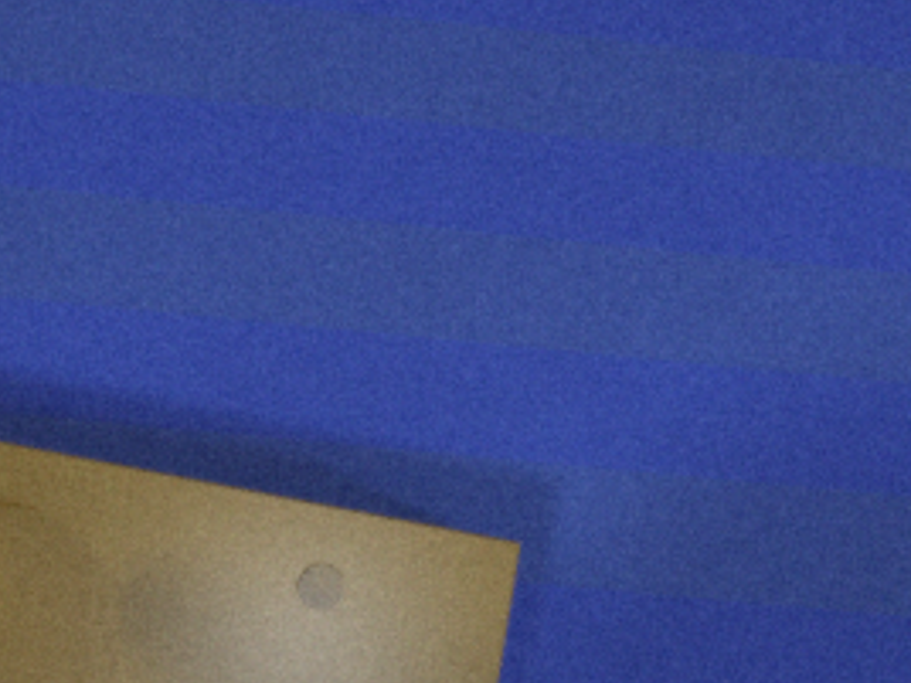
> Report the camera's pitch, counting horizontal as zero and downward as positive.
72°
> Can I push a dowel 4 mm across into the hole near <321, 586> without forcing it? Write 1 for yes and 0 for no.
1
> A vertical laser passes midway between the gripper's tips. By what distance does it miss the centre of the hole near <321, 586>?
28 mm
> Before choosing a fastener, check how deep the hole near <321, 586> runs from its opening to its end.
4 mm
